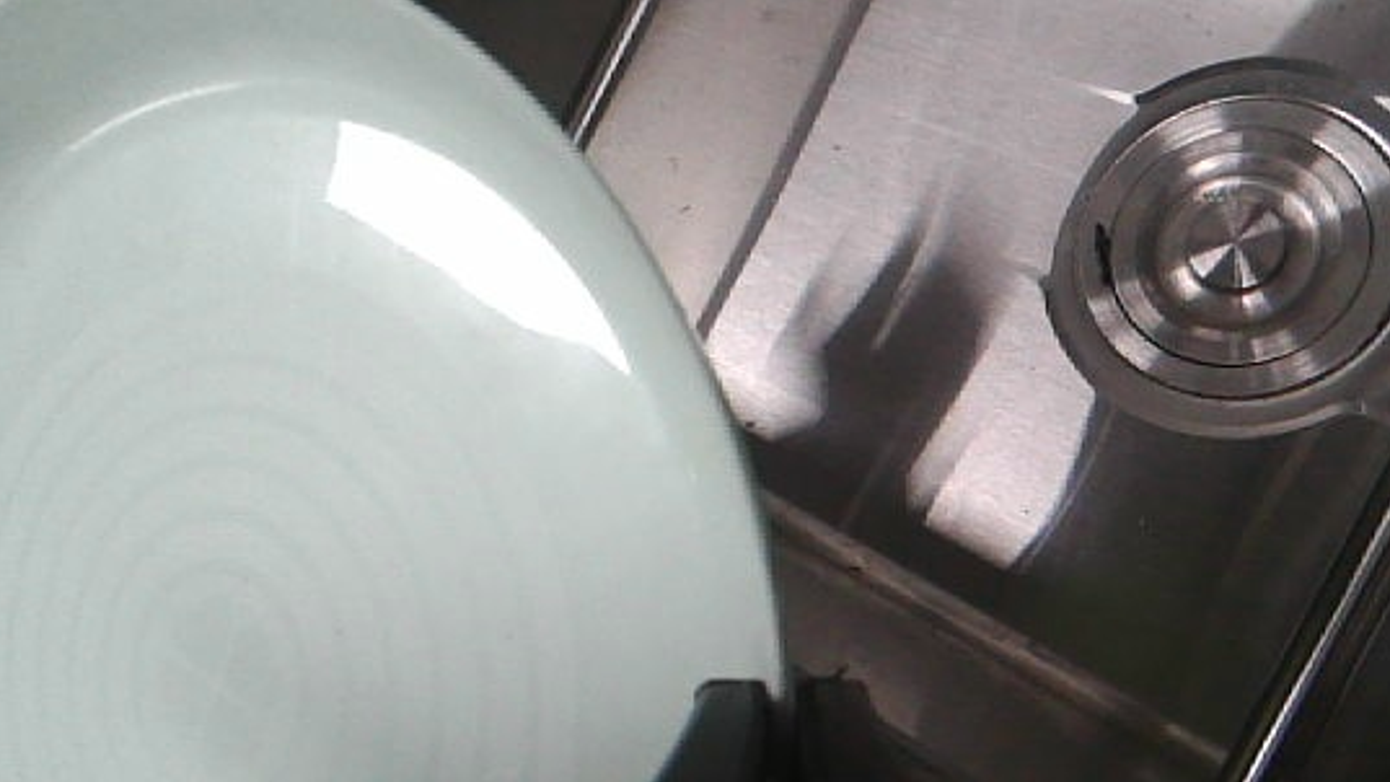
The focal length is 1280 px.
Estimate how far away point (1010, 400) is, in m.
0.48
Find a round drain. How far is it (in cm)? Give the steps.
Pixel: (1243, 234)
Endpoints: (1159, 420), (1321, 78)
Apparent span = sqrt((1321 - 1159)**2 + (420 - 78)**2) = 378 px
True span ~ 13.2 cm
Distance from the camera = focal length * true span / apparent span = 1280 * 13.2 / 378 = 44.7 cm
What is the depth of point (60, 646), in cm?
19.0
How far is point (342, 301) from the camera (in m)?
0.17
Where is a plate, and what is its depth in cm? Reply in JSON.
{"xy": [363, 545], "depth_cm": 17.1}
